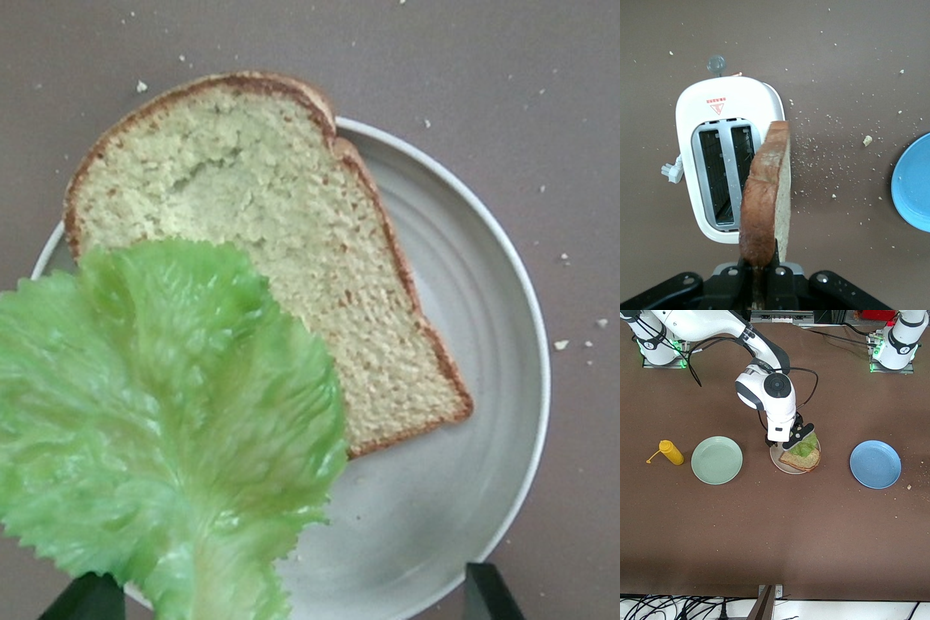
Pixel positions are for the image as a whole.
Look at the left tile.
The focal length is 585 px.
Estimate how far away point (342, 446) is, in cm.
14.9
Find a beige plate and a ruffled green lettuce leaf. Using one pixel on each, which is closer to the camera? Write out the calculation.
Beige plate: at (500, 453), depth ≈ 21.8 cm
Ruffled green lettuce leaf: at (155, 408), depth ≈ 14.1 cm
Comparison: 14.1 < 21.8
Closer: ruffled green lettuce leaf
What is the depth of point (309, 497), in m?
0.15
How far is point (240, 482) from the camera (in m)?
0.14
